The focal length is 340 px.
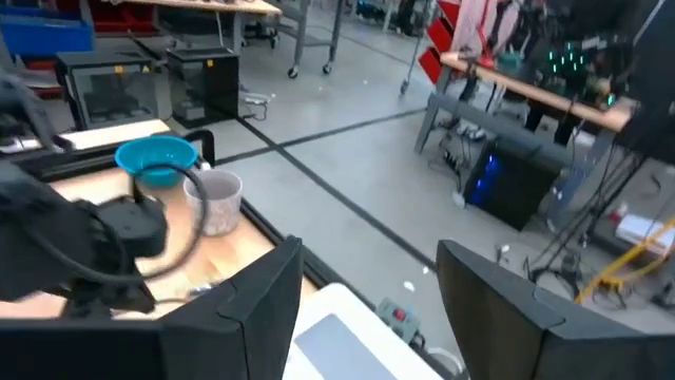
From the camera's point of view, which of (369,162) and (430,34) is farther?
(430,34)

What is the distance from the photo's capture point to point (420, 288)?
1.79 meters

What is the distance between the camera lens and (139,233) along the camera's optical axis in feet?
0.99

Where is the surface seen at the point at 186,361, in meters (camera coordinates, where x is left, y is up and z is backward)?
(0.017, -0.019, -0.038)

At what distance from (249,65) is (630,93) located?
3.59m

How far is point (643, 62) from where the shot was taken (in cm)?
220.4

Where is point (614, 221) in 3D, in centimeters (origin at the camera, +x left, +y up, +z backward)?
(-199.9, -20.5, -245.1)

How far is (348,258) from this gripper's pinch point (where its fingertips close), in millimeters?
1796

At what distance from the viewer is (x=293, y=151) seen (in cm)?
266.8

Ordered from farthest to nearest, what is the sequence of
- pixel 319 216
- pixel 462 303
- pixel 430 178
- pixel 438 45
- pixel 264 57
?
pixel 264 57 → pixel 438 45 → pixel 430 178 → pixel 319 216 → pixel 462 303

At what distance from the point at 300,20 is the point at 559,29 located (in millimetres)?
2384

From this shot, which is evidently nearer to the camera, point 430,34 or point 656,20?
point 656,20

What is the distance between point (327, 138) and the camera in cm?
294.9

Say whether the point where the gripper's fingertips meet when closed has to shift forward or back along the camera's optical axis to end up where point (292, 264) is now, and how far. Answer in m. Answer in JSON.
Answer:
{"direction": "back", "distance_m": 0.023}

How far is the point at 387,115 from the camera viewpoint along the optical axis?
3.60 metres

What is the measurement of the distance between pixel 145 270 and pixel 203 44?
124.67 inches

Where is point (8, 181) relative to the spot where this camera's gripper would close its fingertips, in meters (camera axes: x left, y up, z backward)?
(0.208, 0.026, -0.093)

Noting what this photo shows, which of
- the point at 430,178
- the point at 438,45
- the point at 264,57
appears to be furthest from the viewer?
the point at 264,57

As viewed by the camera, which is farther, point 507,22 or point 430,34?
point 430,34

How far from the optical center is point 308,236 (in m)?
1.95

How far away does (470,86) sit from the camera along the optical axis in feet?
9.68

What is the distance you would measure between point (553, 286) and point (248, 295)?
7.845ft

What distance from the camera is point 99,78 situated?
211.0cm

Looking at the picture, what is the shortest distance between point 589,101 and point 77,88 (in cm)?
316.9

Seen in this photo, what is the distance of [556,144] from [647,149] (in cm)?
56.0

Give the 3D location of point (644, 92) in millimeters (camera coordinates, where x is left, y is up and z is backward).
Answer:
(-2016, 662, -2227)

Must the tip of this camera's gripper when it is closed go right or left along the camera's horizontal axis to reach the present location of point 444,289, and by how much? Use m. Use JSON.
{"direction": "right", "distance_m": 0.020}
